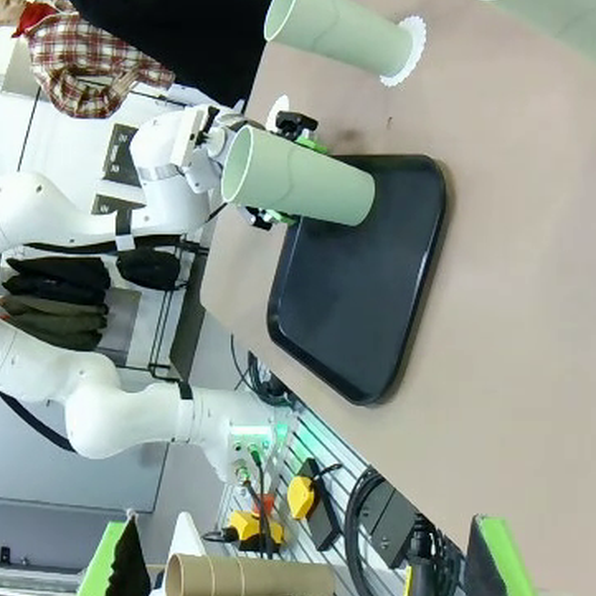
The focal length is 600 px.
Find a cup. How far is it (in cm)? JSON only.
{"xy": [278, 174], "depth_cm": 59.2}
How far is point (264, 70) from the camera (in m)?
1.08
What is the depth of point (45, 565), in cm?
471.9
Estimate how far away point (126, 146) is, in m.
4.07
